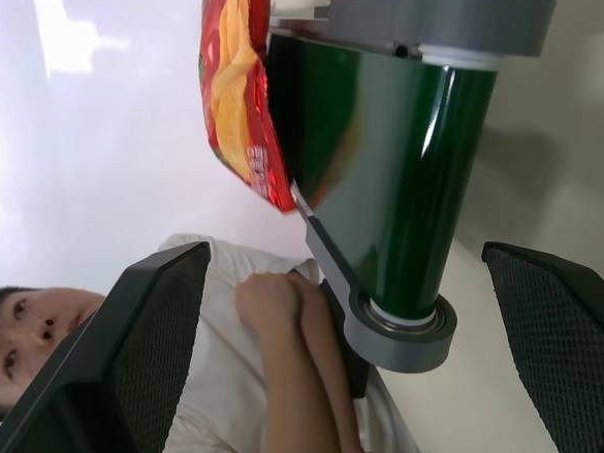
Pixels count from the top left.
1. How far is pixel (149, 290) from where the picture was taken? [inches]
2.8 in.
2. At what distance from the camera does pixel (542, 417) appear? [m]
0.078 m.
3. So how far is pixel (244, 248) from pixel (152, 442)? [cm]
66.6 cm.
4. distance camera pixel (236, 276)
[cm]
69.3 cm.
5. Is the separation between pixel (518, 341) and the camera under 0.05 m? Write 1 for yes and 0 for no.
0
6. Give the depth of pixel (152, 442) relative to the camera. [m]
0.069 m.
